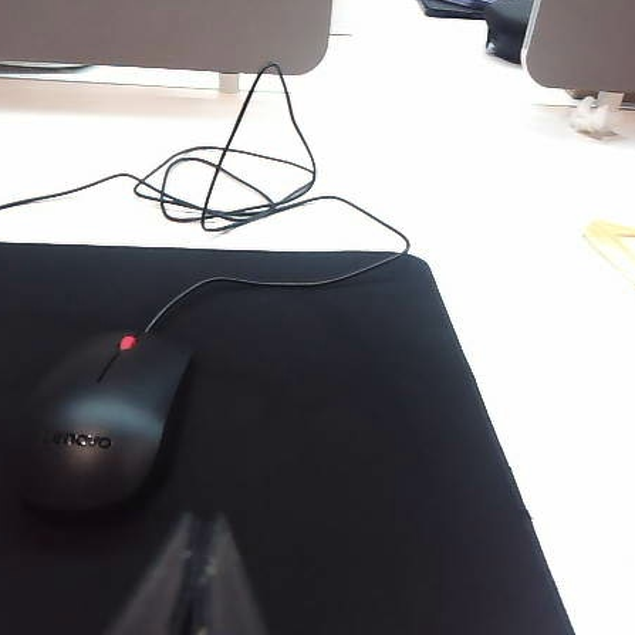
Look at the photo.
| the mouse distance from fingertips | 17.0 centimetres |
